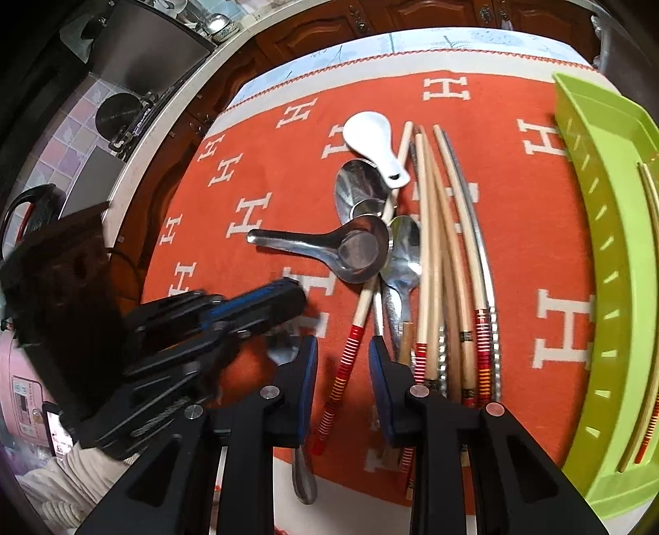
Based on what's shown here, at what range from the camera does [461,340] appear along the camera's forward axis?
0.12 meters

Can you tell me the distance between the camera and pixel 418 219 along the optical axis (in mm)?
156

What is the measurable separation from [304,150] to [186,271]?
0.613ft

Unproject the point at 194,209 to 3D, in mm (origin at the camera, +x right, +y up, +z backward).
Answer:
(-195, 98, -286)

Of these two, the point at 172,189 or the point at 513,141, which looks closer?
the point at 513,141

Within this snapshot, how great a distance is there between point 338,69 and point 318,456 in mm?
430

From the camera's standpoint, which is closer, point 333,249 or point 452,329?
point 452,329

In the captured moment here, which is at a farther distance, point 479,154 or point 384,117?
point 384,117

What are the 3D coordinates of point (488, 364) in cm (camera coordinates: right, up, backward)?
(7.9, -4.4, -11.3)

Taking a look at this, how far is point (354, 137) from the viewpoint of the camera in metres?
0.19

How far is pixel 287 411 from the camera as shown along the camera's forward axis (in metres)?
0.07

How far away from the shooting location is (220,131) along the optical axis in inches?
13.34

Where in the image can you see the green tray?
(609, 264)

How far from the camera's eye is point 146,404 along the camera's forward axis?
0.07 metres

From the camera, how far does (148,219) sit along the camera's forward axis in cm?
36.3

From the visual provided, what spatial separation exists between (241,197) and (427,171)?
0.19m

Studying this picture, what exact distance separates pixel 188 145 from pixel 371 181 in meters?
0.49

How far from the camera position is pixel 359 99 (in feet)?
0.72
